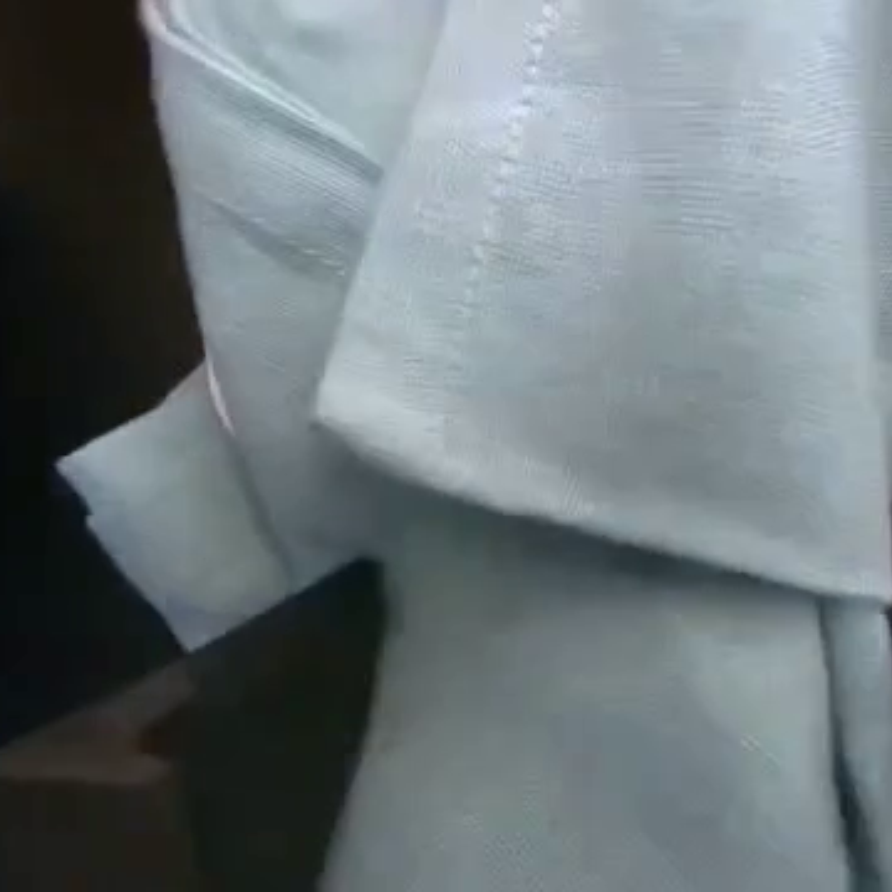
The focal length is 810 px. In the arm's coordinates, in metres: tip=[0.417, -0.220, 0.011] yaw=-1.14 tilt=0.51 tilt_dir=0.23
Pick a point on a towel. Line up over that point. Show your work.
Towel: at (635, 249)
Where the gripper would land: (604, 594)
Offset right in the picture: about -0.002 m
Offset up in the picture: about 0.037 m
Picture right, in the arm's axes = (cos(yaw), sin(yaw)) = (cos(-1.14), sin(-1.14)) = (0.418, -0.909)
Picture up, in the arm's axes = (-sin(yaw), cos(yaw)) = (0.909, 0.418)
Move = offset right * picture right + offset up * picture up = -0.002 * (0.418, -0.909) + 0.037 * (0.909, 0.418) = (0.033, 0.017) m
Goal = tip + move = (0.417, -0.220) + (0.033, 0.017) = (0.450, -0.203) m
Distance to move = sqrt(0.033^2 + 0.017^2) = 0.037 m
Lined up already (within 0.02 m)? 0.037 >= 0.02, so no
